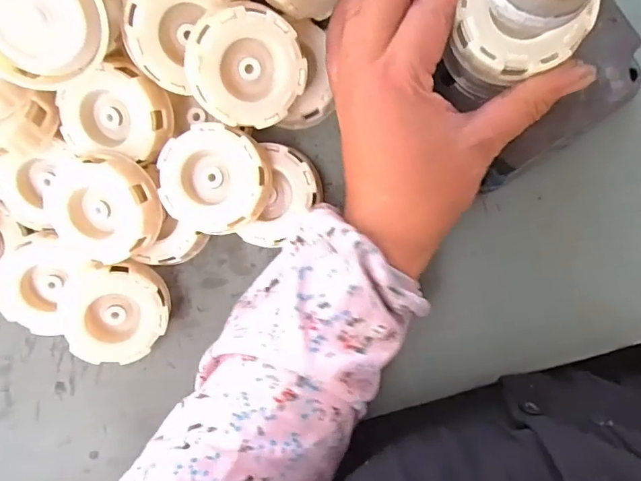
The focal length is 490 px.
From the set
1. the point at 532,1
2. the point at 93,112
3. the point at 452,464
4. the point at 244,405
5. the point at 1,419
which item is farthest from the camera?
the point at 1,419

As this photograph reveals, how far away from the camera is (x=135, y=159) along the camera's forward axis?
280mm

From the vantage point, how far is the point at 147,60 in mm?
253

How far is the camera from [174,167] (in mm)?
275

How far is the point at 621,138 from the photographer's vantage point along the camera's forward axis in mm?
290

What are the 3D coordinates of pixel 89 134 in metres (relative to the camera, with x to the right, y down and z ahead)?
(-0.133, -0.061, 0.283)

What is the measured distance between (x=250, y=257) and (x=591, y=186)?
0.212 metres

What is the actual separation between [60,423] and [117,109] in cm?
20.8

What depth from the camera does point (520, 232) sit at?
0.966 feet

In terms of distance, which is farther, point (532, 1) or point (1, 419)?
point (1, 419)

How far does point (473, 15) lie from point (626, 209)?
0.155m

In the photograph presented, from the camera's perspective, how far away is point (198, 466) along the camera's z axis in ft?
0.766

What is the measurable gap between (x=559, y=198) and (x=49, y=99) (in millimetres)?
302

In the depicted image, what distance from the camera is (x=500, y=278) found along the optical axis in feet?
0.974

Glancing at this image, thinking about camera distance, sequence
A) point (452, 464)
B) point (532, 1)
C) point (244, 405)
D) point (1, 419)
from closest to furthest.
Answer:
point (532, 1), point (452, 464), point (244, 405), point (1, 419)

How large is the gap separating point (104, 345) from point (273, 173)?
143 mm

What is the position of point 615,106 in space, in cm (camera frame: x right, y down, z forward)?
(17.2, -7.8, 28.6)

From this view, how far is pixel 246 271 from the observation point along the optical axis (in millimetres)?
315

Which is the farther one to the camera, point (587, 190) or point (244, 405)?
point (587, 190)

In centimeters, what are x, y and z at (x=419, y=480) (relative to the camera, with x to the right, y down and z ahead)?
(4.2, 10.2, 20.8)

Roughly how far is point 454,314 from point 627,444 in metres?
0.108

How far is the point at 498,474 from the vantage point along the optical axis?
0.201 m

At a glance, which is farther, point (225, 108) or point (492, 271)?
point (492, 271)
